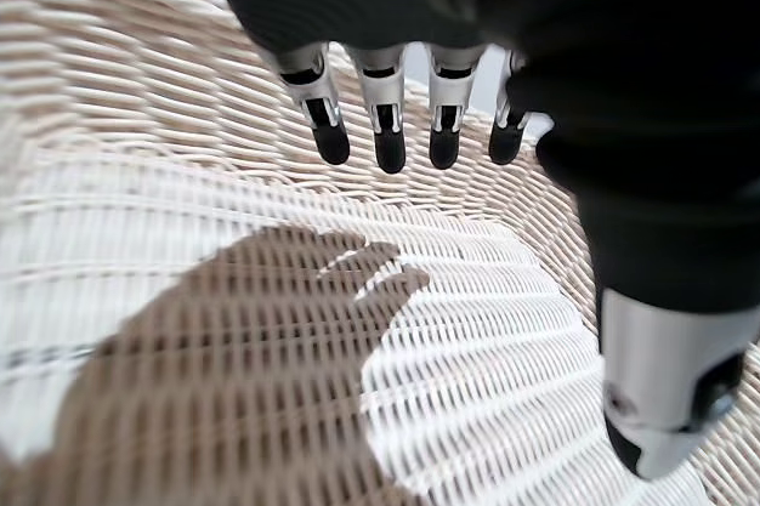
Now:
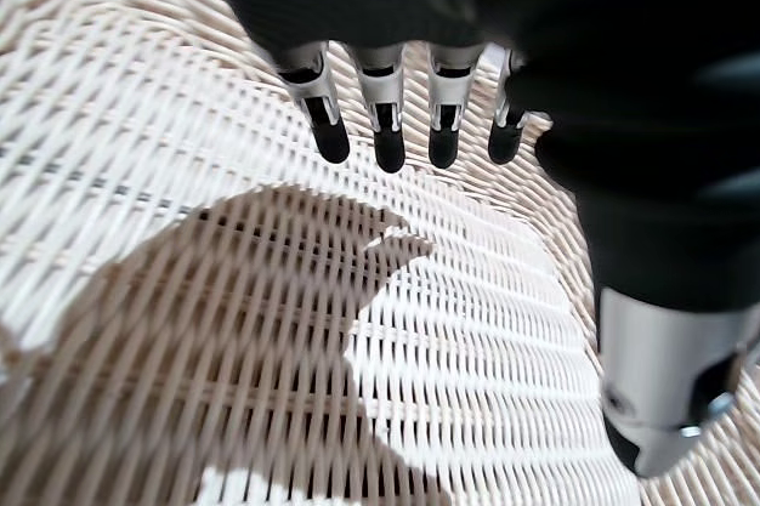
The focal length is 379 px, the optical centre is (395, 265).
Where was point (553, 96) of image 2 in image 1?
on the gripper
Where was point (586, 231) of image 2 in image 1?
on the gripper
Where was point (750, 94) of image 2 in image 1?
on the gripper
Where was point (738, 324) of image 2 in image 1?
on the gripper
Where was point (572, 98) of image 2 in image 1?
on the gripper
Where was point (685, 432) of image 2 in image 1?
on the gripper
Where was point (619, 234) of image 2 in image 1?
on the gripper
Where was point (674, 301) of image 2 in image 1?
on the gripper
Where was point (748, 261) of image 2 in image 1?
on the gripper
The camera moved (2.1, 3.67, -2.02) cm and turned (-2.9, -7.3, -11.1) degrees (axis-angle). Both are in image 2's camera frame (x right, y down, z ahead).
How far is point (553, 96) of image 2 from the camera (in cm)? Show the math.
Same point in image 1: it moves with the camera, so can't triangulate
Depth ≈ 5.2 cm
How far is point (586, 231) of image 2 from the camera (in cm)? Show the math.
Same point in image 1: it moves with the camera, so can't triangulate
Depth ≈ 6.0 cm
